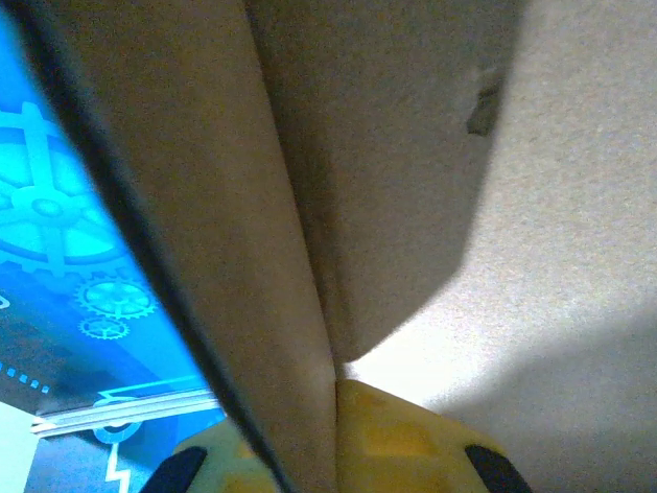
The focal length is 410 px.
1. How far from the camera would you say the spot at 133,319 is?
1) 1.338 m
2) 0.691 m
2) 0.691 m
2. Now determine: the spot at 15,220 or the spot at 37,422, which is farther from the camera?
1) the spot at 15,220
2) the spot at 37,422
2) the spot at 37,422
3. The spot at 10,423 vs the spot at 64,177, which is nearer the lens?
1) the spot at 64,177
2) the spot at 10,423
1) the spot at 64,177
4. Taking 1 m as the threshold, is the spot at 122,376 beyond it from the camera?
1) No
2) Yes
1) No
